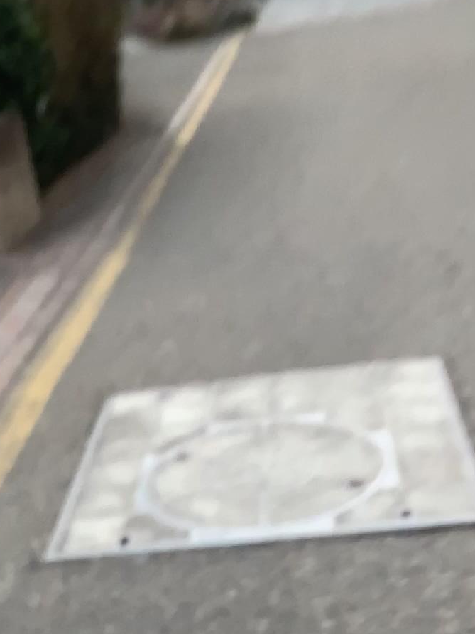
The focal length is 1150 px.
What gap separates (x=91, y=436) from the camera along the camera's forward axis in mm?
3468

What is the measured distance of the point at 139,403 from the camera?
366cm

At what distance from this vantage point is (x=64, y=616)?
8.34ft

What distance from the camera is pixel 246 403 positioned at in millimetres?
3538

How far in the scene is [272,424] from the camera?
11.0ft

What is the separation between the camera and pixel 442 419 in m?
3.24

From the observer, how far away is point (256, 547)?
2719 mm
